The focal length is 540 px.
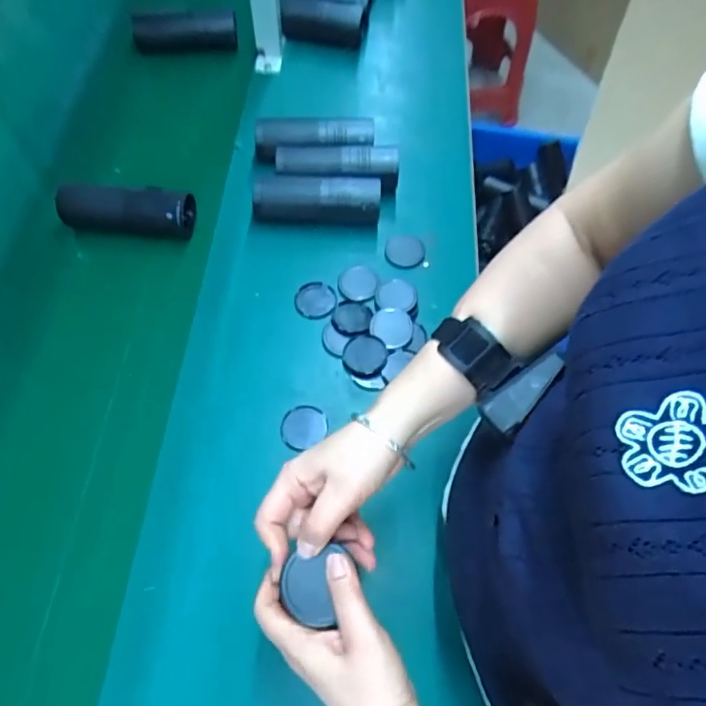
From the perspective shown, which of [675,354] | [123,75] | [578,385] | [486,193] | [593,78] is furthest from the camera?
[593,78]

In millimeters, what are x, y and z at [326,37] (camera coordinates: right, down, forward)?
(-45, -549, 933)

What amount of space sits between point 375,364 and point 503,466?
0.270 m

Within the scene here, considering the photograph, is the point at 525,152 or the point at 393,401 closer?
the point at 393,401

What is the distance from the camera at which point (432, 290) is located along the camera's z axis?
0.673m

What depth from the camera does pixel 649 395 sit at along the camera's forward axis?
0.194m

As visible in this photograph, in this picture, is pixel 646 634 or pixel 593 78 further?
pixel 593 78

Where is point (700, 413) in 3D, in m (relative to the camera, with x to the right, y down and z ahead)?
(0.118, 0.021, 0.182)

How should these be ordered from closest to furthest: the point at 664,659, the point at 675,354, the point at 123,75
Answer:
the point at 664,659 < the point at 675,354 < the point at 123,75

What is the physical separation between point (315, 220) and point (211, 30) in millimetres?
459

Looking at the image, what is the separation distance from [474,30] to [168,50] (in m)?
1.382

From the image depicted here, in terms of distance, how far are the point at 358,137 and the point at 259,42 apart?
0.293 meters

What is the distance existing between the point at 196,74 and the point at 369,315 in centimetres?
68.8

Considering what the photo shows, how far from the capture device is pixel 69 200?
0.669 meters

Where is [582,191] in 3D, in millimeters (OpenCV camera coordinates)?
(161, -113, 375)

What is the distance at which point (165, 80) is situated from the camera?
3.442 ft

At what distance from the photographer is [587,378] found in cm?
21.5

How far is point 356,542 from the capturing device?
1.275 ft

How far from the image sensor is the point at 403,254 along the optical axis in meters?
0.691

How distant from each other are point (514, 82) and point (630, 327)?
2019 mm

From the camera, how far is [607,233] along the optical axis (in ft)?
1.194

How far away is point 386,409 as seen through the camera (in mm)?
384
